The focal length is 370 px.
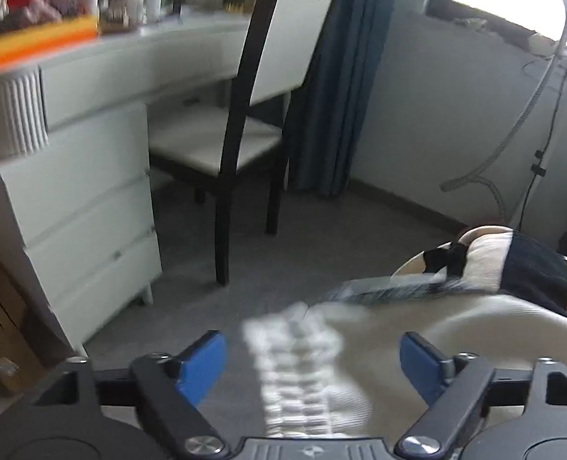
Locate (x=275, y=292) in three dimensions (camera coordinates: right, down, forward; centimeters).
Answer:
(-2.9, 20.9, 124.2)

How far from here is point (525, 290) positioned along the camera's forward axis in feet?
1.075

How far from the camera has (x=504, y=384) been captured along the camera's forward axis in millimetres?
81

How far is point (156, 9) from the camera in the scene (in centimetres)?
91.9

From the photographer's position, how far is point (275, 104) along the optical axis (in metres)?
1.347

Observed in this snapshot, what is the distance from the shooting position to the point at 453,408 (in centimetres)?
6.9

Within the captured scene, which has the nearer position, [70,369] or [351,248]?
[70,369]

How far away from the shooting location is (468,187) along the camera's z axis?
1419 mm

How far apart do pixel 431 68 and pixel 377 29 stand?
260 mm

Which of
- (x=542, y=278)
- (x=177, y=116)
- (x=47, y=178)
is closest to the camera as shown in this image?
(x=542, y=278)

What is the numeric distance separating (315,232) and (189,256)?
1.662 ft

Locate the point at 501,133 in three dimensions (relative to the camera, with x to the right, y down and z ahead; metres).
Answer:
(0.847, -0.394, 1.247)

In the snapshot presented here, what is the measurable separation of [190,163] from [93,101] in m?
0.385

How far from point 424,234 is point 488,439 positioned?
161.8cm

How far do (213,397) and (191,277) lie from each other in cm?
46.1

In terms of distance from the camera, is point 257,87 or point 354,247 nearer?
point 257,87

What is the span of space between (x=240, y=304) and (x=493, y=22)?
1431 mm

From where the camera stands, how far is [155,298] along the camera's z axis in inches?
45.73

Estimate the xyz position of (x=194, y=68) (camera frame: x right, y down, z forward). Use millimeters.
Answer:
(-230, -410, 862)

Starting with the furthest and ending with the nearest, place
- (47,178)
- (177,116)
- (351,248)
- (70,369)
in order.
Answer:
1. (351,248)
2. (177,116)
3. (47,178)
4. (70,369)

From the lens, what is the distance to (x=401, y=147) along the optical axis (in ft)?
4.925

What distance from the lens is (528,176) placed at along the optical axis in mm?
1246

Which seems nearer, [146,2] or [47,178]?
[47,178]
